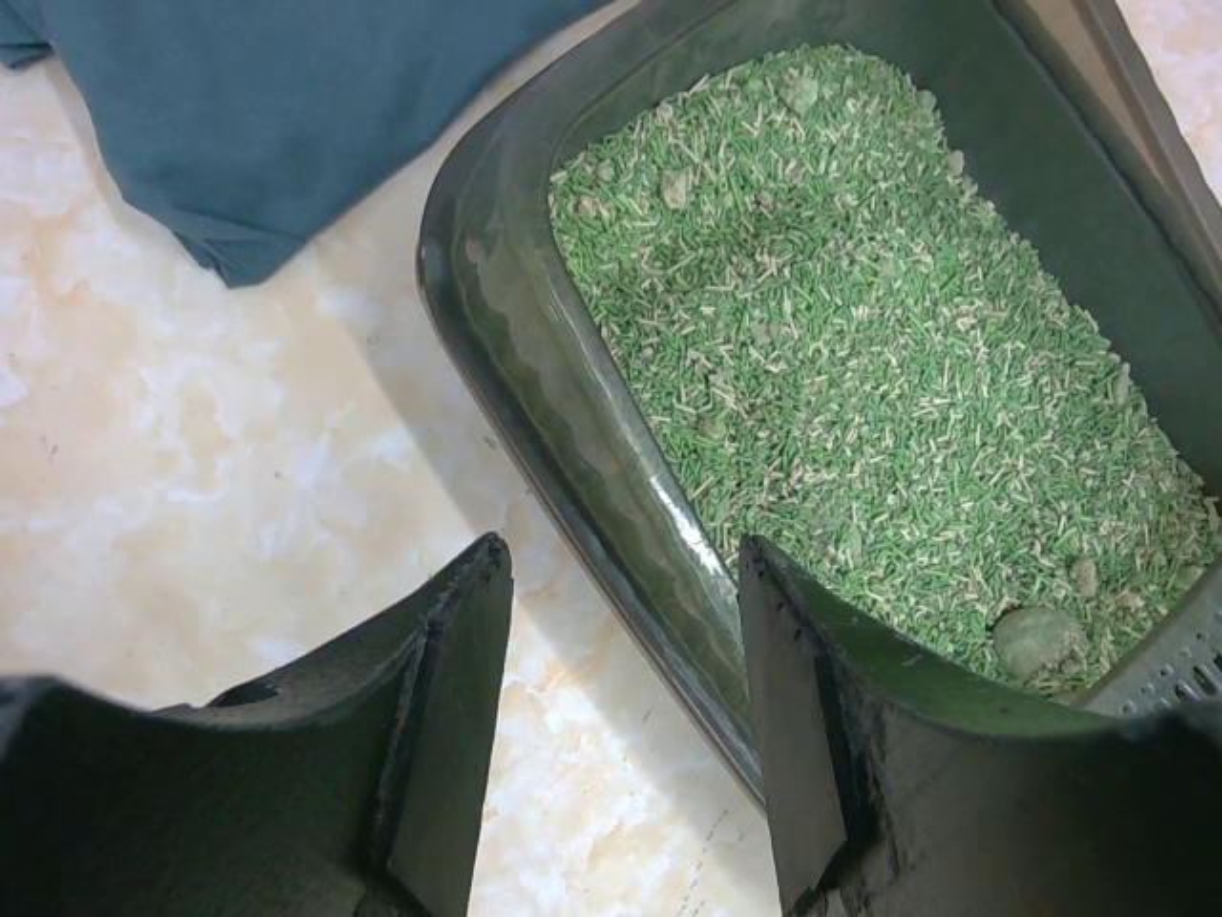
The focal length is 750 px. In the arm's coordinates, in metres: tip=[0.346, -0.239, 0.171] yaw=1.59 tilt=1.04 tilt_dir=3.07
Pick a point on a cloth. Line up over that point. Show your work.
Cloth: pixel (249, 115)
Going straight down, the gripper lands at: (588, 564)
Gap right in the image ≈ -0.121 m
Gap up in the image ≈ 0.158 m
Image right, in the arm's axes = (cos(yaw), sin(yaw)) = (cos(1.59), sin(1.59)) = (-0.019, 1.000)
Image up, in the arm's axes = (-sin(yaw), cos(yaw)) = (-1.000, -0.019)
Move = gap right × image right + gap up × image up = -0.121 × (-0.019, 1.000) + 0.158 × (-1.000, -0.019) = (-0.156, -0.124) m
Target = tip + move = (0.346, -0.239) + (-0.156, -0.124) = (0.190, -0.363) m
Length of the move = √((-0.156)² + (-0.124)²) = 0.199 m
Lined up before moving (within 0.02 m)? 0.199 ≥ 0.02, so no
